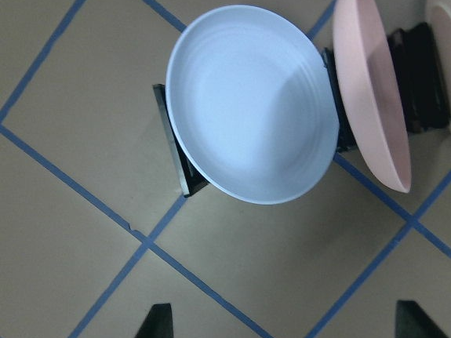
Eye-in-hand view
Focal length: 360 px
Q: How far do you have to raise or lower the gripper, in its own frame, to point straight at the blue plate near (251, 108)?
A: Up 10.7 cm.
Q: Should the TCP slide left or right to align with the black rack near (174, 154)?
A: Left.
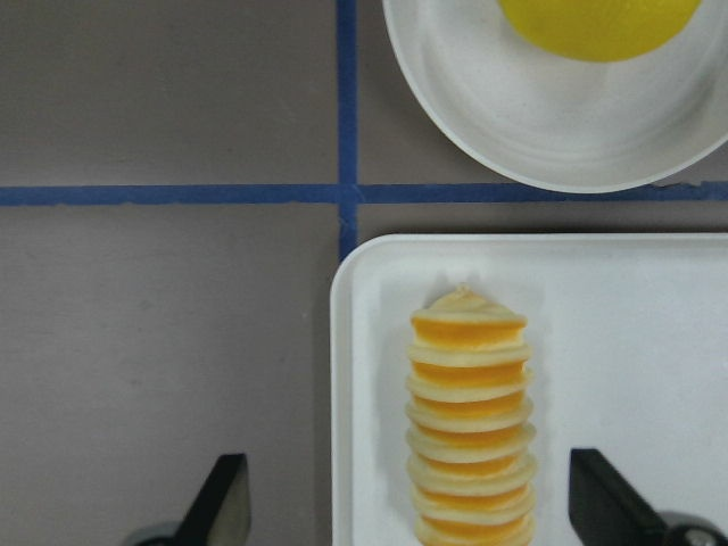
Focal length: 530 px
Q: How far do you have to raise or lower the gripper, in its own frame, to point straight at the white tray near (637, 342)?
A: Up 0.5 cm.
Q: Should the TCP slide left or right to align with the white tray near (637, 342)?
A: Right.
